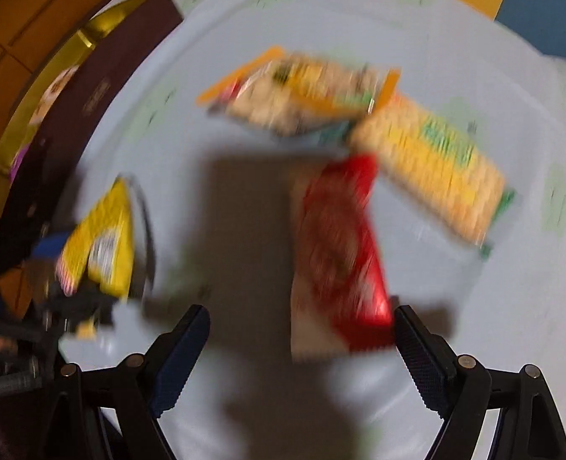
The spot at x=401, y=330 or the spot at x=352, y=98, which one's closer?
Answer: the spot at x=401, y=330
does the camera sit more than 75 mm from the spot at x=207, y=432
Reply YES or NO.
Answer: YES
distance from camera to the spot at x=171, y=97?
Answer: 167 mm
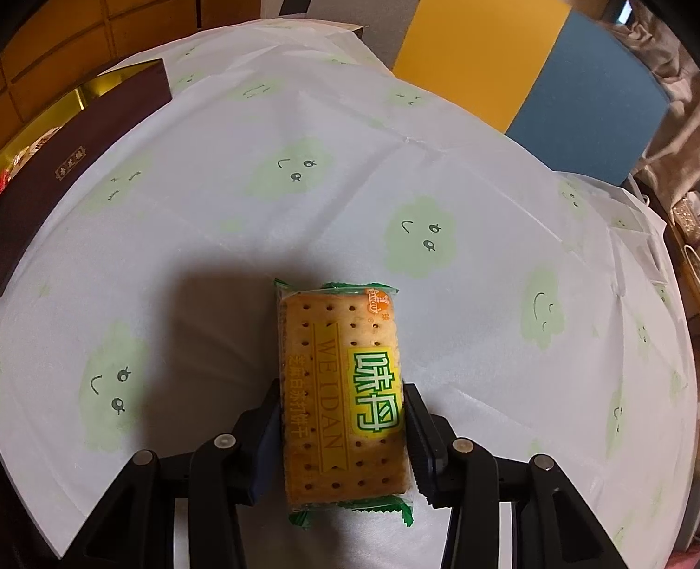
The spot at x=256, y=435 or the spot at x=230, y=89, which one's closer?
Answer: the spot at x=256, y=435
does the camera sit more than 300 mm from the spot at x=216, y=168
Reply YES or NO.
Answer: NO
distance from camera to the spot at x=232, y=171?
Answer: 169 mm
